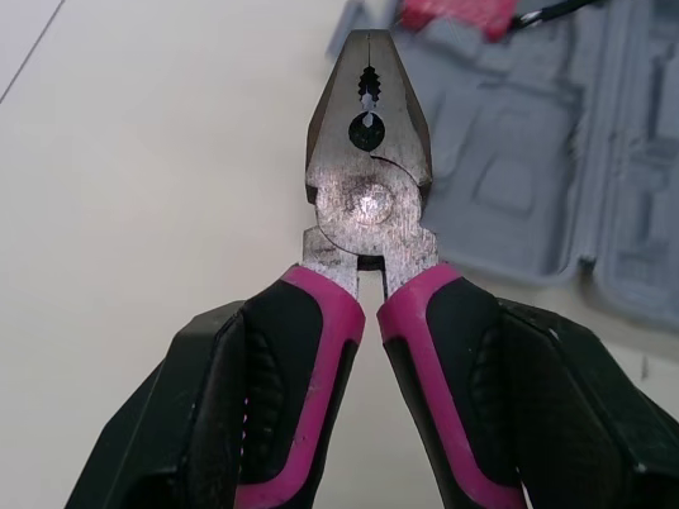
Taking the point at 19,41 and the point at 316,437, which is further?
the point at 19,41

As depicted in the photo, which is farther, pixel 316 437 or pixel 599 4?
pixel 599 4

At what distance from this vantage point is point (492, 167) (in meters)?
0.249

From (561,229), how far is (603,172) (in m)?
0.034

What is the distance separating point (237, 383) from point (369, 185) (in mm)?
45

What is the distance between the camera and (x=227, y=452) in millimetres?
66

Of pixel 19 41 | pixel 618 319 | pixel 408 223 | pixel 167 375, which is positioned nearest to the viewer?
pixel 167 375

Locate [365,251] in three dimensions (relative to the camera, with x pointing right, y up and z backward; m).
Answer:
(0.005, 0.000, -0.092)

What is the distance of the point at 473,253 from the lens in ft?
0.778

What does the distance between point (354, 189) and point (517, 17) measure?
23.3cm

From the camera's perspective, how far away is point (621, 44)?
261mm

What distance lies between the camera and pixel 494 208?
0.243m

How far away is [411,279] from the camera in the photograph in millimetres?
86

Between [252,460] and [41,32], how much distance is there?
326mm

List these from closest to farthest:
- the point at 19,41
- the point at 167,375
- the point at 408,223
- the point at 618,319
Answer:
the point at 167,375 < the point at 408,223 < the point at 618,319 < the point at 19,41

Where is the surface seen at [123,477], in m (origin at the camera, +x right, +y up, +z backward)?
(-0.024, -0.025, -0.053)

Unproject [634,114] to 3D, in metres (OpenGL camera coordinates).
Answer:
(0.146, 0.069, -0.250)

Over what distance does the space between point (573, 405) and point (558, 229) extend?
0.194m

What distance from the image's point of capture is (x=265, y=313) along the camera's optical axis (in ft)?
0.278

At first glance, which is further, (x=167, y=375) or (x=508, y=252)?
(x=508, y=252)

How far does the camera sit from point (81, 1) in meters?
0.305

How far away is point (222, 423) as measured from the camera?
0.065 metres

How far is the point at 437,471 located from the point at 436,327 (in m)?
0.022
